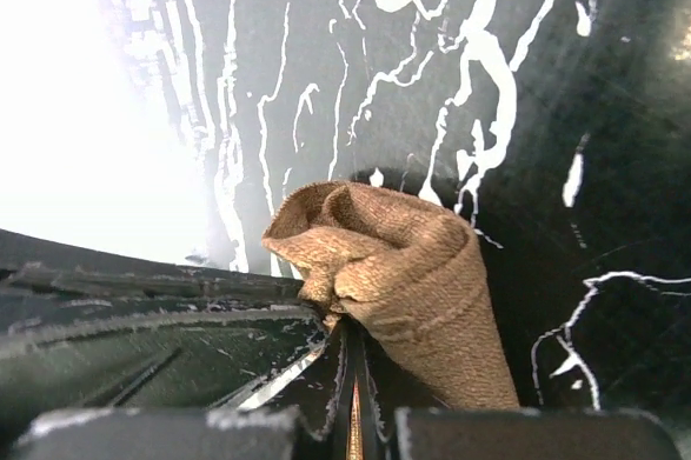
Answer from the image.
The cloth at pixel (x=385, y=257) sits 10.1 centimeters from the camera.
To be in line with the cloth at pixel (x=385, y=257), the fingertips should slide 0.7 centimeters right.
